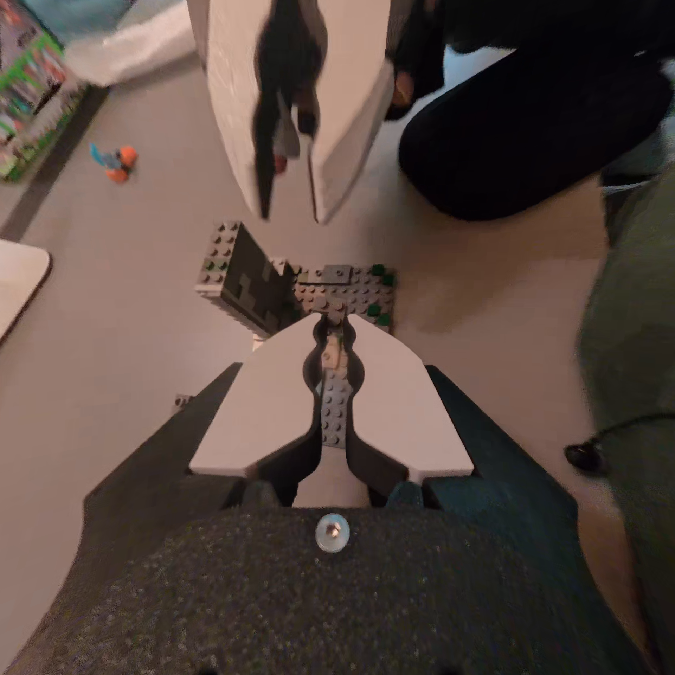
Q: As seen in the photo, which lies farther from the camera: point (260, 351) or point (238, 454)? Reply in plain English.
A: In this photo, of point (260, 351) and point (238, 454), the more distant one is point (260, 351).
Q: Estimate the camera's range to point (384, 406). Reply in plain English.
A: The depth of point (384, 406) is 8 cm.
Q: Give me the depth of point (573, 104). Reply in plain English.
A: The z-distance from the camera to point (573, 104) is 20 cm.
Q: Tell me the distance from the viewpoint to point (312, 451). Reply in plain English.
A: The camera sees point (312, 451) at a depth of 7 cm.
Q: For point (14, 320) and point (597, 480), which is farther from the camera? Reply in plain English.
A: Out of point (14, 320) and point (597, 480), the one further from the camera is point (14, 320).
Q: Can you measure point (384, 406) to point (260, 351)? Reply in plain English.
A: The distance separating point (384, 406) and point (260, 351) is roughly 5 cm.
Q: Measure the straight-line distance from point (597, 480) to point (312, 451). Reply in plain English.
A: Point (597, 480) and point (312, 451) sit about 16 cm from each other.
Q: Can you estimate how far point (238, 454) is from point (14, 320)? Reply in plain English.
A: As the crow flies, point (14, 320) to point (238, 454) is 36 cm.
